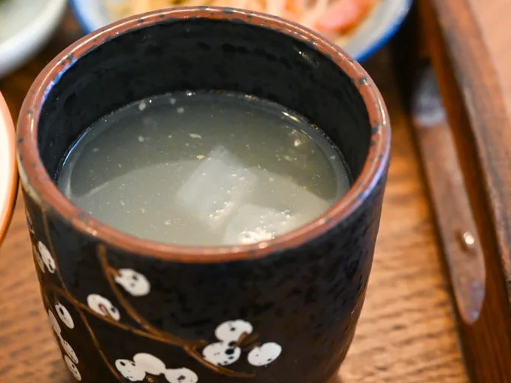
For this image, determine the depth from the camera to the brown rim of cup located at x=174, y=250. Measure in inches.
Looks like 9 in.
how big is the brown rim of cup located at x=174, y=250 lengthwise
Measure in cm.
Approximately 8 cm.
